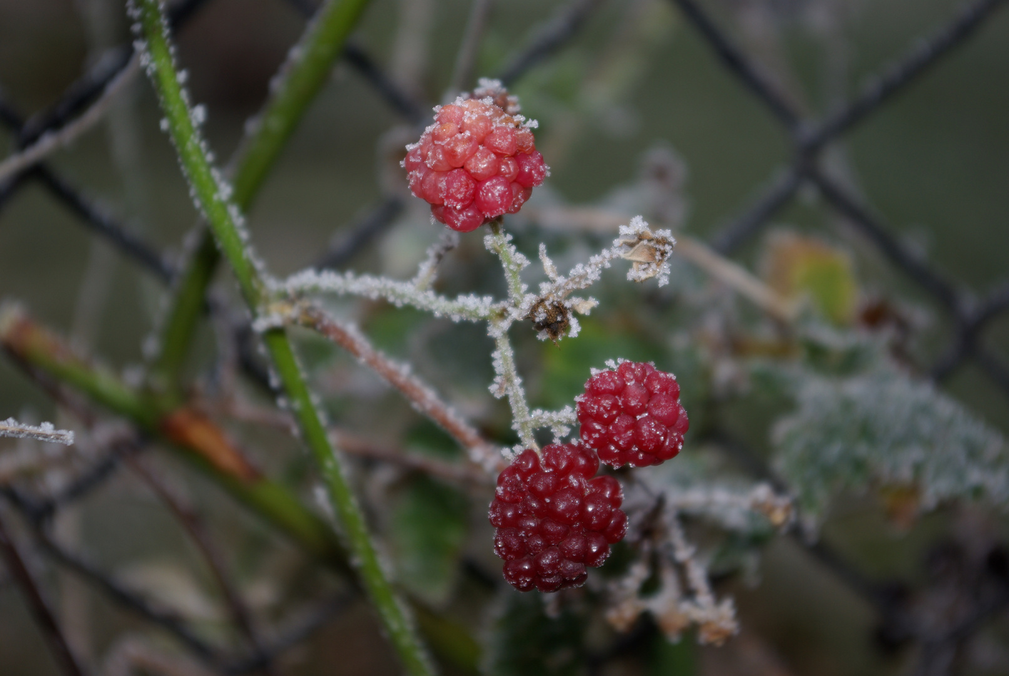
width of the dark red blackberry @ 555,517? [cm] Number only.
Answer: 1.5
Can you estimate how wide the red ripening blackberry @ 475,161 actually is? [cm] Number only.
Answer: 1.4
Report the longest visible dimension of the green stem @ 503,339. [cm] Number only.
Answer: 2.5
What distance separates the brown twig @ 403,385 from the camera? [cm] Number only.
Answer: 12.2
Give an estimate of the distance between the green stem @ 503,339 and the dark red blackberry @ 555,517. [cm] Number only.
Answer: 2.1
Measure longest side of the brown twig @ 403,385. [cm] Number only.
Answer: 3.2
